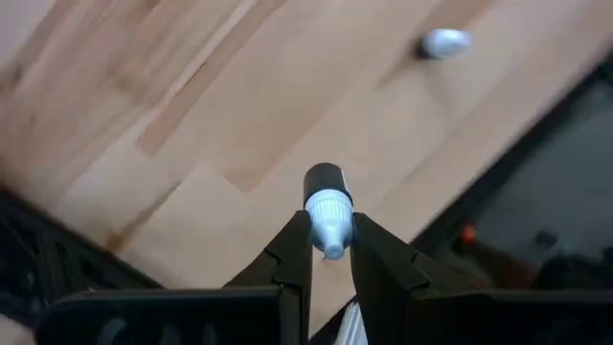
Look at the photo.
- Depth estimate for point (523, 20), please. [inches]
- I'd say 9.5 in.
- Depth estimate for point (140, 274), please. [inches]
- I'd say 9.7 in.
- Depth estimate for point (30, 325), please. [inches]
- I'd say 9.3 in.
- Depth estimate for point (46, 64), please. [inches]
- I'd say 7.9 in.
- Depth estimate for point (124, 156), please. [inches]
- I'd say 8.8 in.
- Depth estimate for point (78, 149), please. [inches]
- I'd say 8.5 in.
